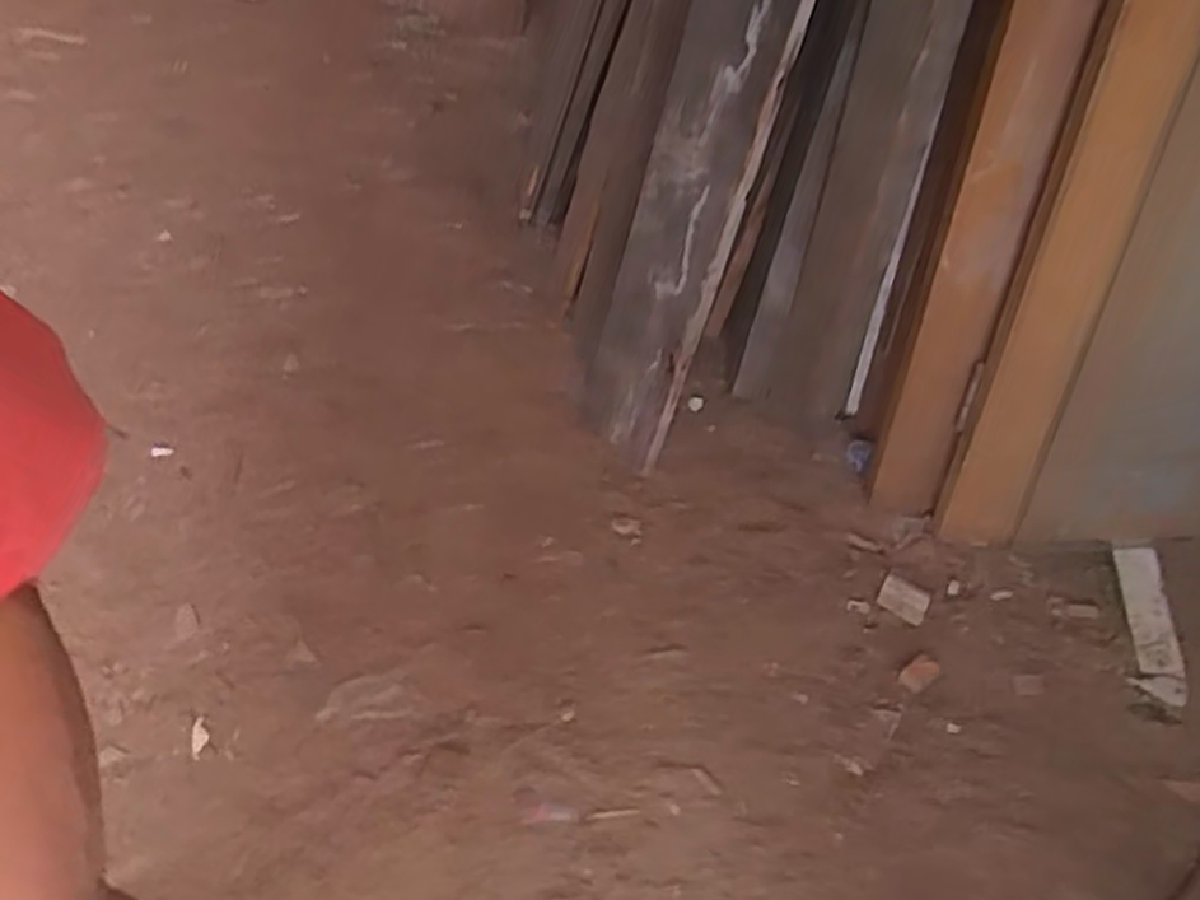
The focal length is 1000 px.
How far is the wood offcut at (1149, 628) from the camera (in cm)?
143.7
